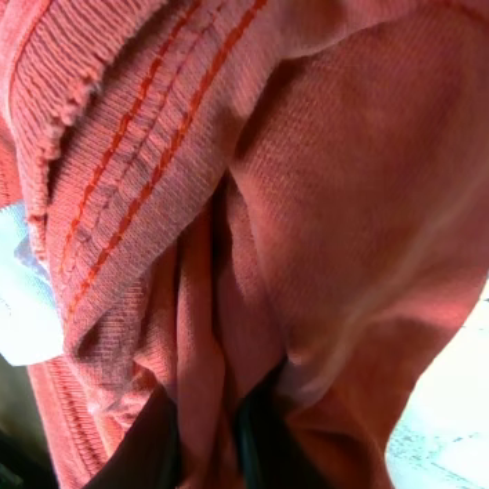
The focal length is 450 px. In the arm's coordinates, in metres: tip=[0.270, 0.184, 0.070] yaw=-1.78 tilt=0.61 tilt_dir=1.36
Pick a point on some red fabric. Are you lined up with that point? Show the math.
Red fabric: pixel (270, 156)
Going straight down, the gripper lands at: (346, 265)
Offset right in the picture ≈ 0.004 m
Offset up in the picture ≈ 0.052 m
Picture right, in the arm's axes = (cos(yaw), sin(yaw)) = (cos(-1.78), sin(-1.78)) = (-0.208, -0.978)
Picture up, in the arm's axes = (-sin(yaw), cos(yaw)) = (0.978, -0.208)
Move = offset right × picture right + offset up × picture up = 0.004 × (-0.208, -0.978) + 0.052 × (0.978, -0.208) = (0.050, -0.015) m
Target = tip + move = (0.270, 0.184) + (0.050, -0.015) = (0.320, 0.169) m
Distance to move = √(0.050² + (-0.015)²) = 0.052 m
Lined up (within 0.02 m)? 0.052 ≥ 0.02, so no
